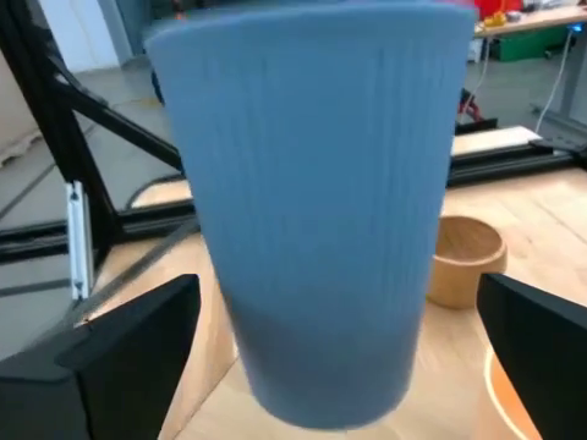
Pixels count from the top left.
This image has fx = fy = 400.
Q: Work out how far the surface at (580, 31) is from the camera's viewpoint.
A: 2430 mm.
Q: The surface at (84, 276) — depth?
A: 496 mm.
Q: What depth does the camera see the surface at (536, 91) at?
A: 3182 mm.
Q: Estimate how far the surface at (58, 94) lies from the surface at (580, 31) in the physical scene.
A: 3047 mm.
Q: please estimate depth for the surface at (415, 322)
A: 105 mm.
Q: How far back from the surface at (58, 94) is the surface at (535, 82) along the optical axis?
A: 2895 mm.
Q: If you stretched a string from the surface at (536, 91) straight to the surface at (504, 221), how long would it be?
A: 3356 mm.
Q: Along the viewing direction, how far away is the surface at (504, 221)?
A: 503 mm.
